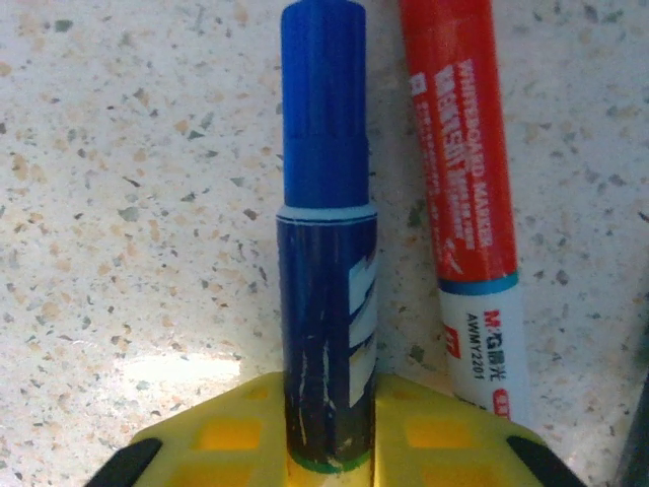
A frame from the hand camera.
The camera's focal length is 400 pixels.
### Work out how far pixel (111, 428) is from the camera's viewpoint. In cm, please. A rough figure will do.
It's roughly 10 centimetres from the lens.

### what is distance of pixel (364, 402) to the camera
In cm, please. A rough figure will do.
Maybe 7 centimetres.

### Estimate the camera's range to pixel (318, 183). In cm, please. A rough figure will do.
About 6 centimetres.

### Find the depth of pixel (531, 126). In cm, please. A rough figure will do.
Around 8 centimetres.

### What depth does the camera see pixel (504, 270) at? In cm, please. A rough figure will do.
The depth is 7 centimetres.

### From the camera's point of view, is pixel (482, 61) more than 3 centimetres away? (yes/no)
Yes

